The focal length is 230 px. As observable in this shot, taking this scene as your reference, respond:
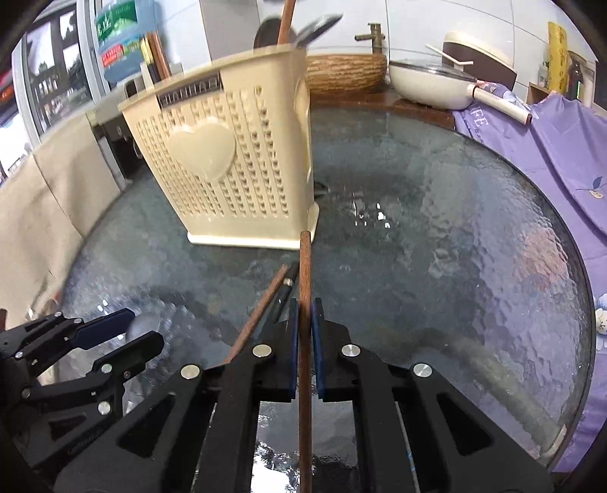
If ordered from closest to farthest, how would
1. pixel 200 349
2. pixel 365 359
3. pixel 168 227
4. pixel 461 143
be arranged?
pixel 365 359 < pixel 200 349 < pixel 168 227 < pixel 461 143

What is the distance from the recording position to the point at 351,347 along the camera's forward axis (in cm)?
7.9

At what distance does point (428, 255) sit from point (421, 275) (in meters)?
0.02

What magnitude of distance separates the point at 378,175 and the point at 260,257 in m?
0.18

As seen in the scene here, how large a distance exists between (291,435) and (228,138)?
0.19 meters

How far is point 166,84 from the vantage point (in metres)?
0.10

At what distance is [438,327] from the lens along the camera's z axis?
0.14m

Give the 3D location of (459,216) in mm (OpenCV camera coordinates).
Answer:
(167, -30, 210)

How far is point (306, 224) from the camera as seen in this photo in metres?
0.20

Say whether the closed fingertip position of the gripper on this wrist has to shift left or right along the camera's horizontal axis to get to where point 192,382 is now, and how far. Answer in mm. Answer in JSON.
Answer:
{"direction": "left", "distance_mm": 36}

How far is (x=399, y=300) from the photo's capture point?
15.8 cm

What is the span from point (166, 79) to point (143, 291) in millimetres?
206

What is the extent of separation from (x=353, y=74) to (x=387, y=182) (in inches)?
20.04

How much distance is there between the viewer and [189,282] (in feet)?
0.63

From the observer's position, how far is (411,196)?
0.24 metres

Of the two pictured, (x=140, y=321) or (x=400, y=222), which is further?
(x=400, y=222)

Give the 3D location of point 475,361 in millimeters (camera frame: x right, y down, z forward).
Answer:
(119, 81, 113)

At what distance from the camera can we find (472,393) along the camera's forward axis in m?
0.10

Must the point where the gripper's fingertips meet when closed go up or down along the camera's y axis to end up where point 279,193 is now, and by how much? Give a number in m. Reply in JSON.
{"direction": "up", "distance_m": 0.073}

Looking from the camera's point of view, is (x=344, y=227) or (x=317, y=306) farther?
(x=344, y=227)

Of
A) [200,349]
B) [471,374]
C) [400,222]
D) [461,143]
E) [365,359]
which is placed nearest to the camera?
[365,359]

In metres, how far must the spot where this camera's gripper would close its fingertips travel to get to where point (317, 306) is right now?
0.02

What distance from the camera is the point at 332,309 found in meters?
0.16

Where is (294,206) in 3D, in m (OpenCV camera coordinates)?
(-0.006, -0.028, 0.173)

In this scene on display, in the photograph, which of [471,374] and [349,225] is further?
[349,225]

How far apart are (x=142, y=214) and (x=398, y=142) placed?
42.7 centimetres

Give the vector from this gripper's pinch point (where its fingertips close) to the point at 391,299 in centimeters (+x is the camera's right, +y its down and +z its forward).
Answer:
(6.4, 0.3, 3.1)
